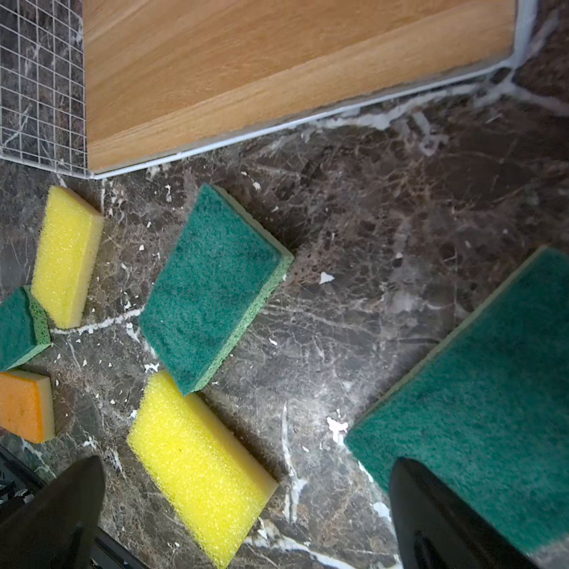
Supposing the image were spun a quarter turn four times, would the small orange sponge at pixel (21, 388) lie to the left or right of the yellow sponge at pixel (217, 487)?
Answer: Left
In image coordinates where x increases rightward, what sign, negative or positive, does the horizontal displacement from the yellow sponge at pixel (217, 487) to the small orange sponge at pixel (21, 388) have?
Answer: Negative
If you tore the picture into two strips with a vertical tear separating the small green sponge at pixel (21, 336) from the dark green sponge at pixel (226, 265), which strip would the dark green sponge at pixel (226, 265) be on, the right or left strip?
Answer: Right
Taking image rows numbered from the top, is the row of the yellow sponge at pixel (217, 487) minus the row of the dark green sponge at pixel (226, 265) negative or positive?
Answer: Positive
Suppose a lens blur is added that grows stronger with distance from the camera. Which of the small green sponge at pixel (21, 336) or the yellow sponge at pixel (217, 487) would be less blurred?
Answer: The yellow sponge
Which way would a fan aimed from the dark green sponge at pixel (226, 265) at the small green sponge at pixel (21, 336) push the air, right or left as seen by the camera?
Answer: Left
